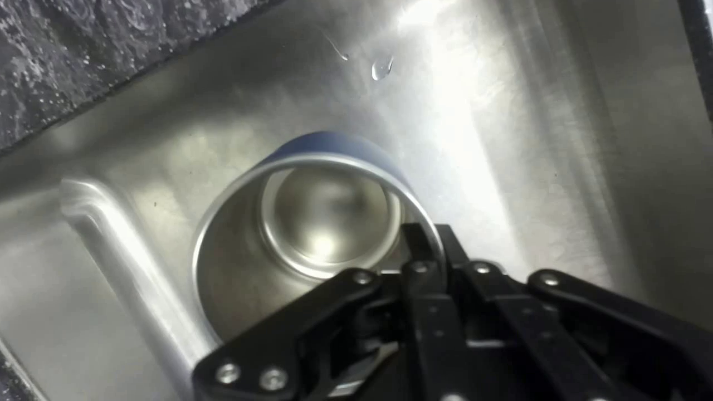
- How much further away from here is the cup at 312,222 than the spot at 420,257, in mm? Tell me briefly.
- About 84 mm further away.
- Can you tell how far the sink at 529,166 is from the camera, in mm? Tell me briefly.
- The sink at 529,166 sits about 321 mm away.
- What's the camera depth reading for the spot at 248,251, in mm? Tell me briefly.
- About 196 mm.
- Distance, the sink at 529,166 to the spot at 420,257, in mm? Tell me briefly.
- roughly 220 mm
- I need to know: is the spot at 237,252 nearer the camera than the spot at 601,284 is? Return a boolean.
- True
